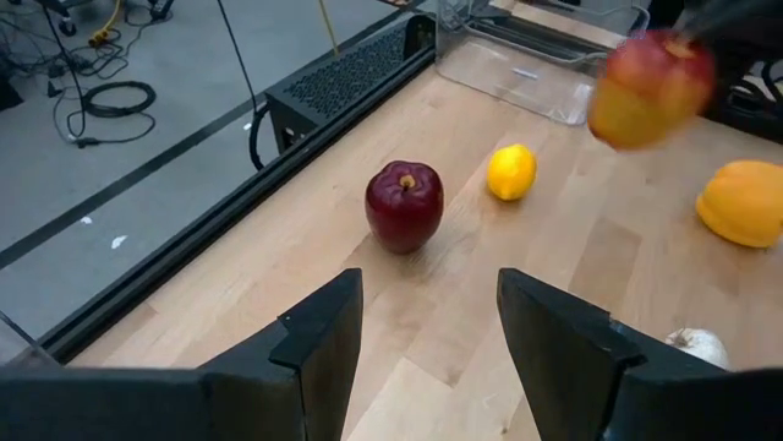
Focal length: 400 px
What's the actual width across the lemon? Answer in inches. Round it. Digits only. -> 2
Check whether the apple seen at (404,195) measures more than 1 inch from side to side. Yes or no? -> yes
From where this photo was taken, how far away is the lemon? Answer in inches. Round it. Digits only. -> 16
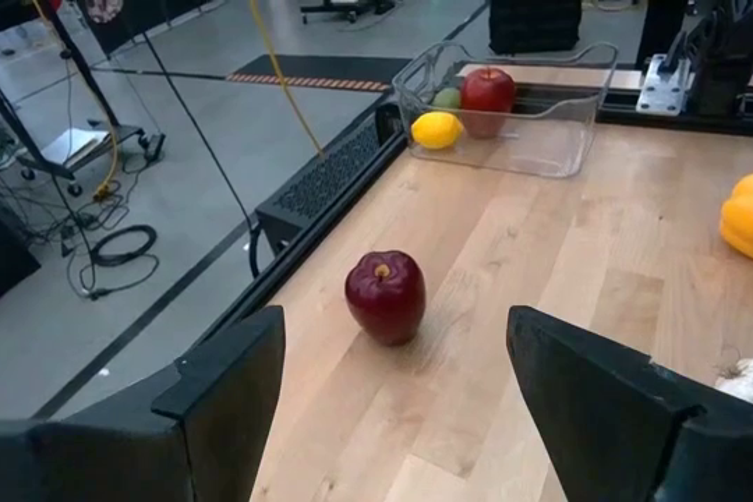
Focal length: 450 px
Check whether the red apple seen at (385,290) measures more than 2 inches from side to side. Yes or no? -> yes
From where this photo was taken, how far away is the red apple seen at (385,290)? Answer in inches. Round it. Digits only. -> 15
